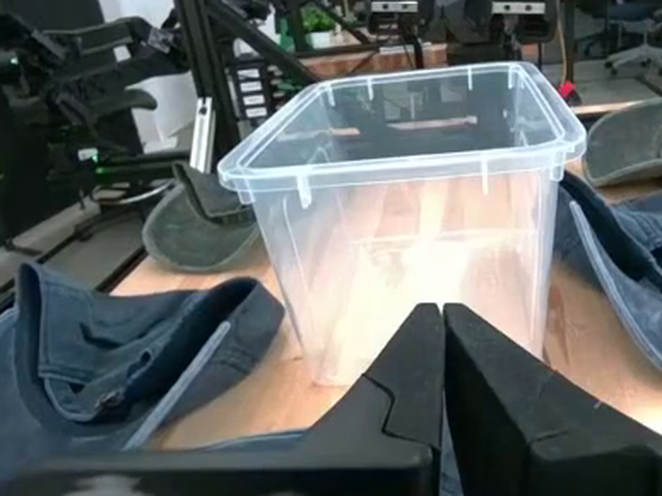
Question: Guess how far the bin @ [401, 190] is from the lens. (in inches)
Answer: About 10.8 inches.

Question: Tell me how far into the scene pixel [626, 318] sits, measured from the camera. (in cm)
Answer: About 30.9 centimeters.

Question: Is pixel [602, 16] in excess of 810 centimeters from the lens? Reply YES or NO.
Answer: NO.

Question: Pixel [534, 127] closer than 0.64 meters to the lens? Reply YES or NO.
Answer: YES.

